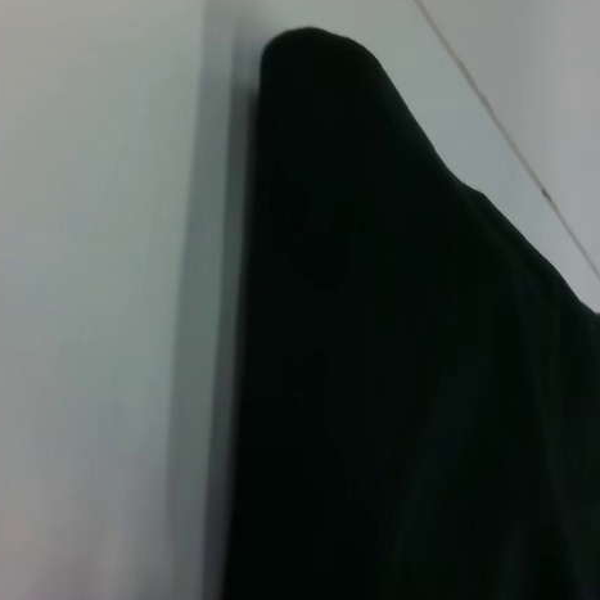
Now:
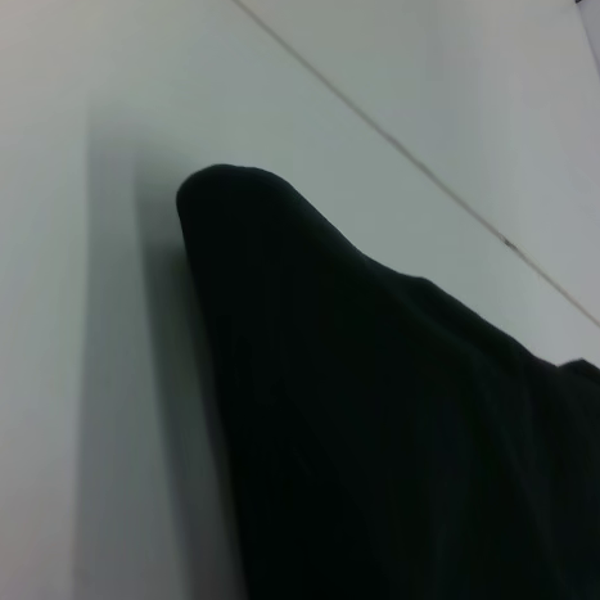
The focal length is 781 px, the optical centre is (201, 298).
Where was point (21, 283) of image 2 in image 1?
[126, 120]
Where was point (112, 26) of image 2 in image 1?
out of view
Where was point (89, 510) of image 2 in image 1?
[161, 345]
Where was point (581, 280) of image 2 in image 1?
out of view
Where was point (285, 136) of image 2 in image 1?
[369, 36]
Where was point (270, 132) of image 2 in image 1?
[356, 29]
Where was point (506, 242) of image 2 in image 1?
[544, 190]
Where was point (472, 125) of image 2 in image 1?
[532, 68]
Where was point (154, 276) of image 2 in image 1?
[239, 144]
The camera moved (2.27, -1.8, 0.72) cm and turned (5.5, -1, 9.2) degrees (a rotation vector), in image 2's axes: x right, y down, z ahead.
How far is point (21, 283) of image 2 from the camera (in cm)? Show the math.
Match in image 1: (126, 120)
Lens distortion: small
With the camera's turn undone = (126, 120) rotated by (-5.5, 1, -9.2) degrees = (120, 210)
Disparity in x = 120 - 21 = 99 px
Pixels from centre = 120 - 201 = -81 px
Depth = (focal length * move right - pixels from centre * move ahead) / disparity = (781 * 2.27 - (-81) * 0.72) / 99 = (1772.87 - (-58.32)) / 99 = 1831.19 / 99 = 18.5 cm
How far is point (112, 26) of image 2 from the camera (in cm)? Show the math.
Match in image 1: out of view, so can't triangulate
Depth by eye: about 24.3 cm
